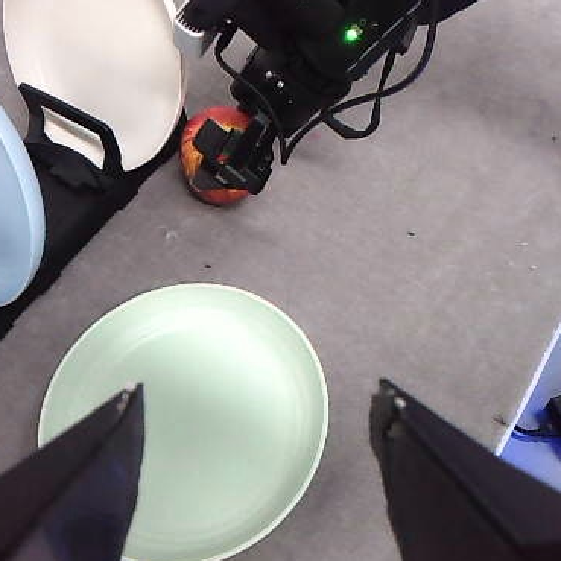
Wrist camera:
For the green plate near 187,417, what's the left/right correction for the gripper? left by 51mm
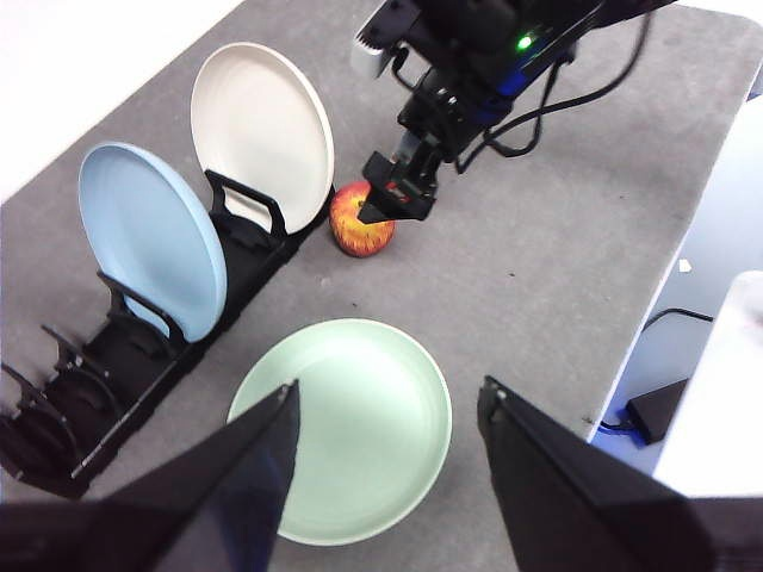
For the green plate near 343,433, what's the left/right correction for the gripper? left by 42mm
